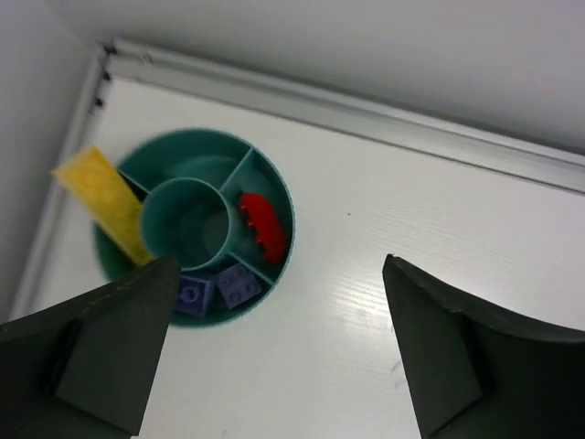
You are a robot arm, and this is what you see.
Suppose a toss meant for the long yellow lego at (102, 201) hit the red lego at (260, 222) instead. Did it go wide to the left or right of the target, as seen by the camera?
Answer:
right
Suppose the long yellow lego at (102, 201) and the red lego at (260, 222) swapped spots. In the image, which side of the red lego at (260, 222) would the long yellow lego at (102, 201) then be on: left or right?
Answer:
right
